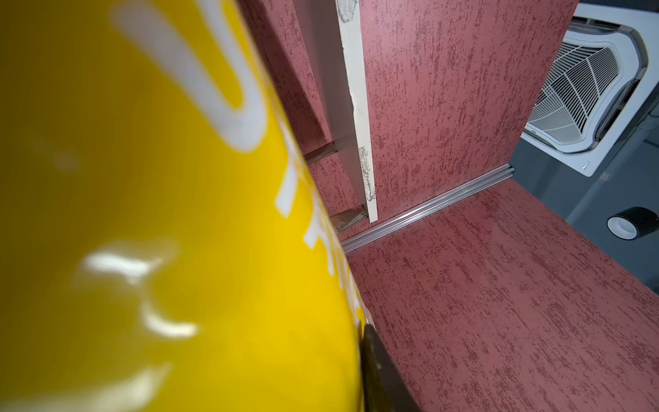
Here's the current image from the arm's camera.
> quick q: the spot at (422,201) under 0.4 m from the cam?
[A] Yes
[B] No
B
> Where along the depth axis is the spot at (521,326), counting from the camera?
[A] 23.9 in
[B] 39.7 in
A
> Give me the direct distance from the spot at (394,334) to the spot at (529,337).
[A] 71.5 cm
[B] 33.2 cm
B
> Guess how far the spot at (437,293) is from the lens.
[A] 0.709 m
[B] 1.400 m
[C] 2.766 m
A
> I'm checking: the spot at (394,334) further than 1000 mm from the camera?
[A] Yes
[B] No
B
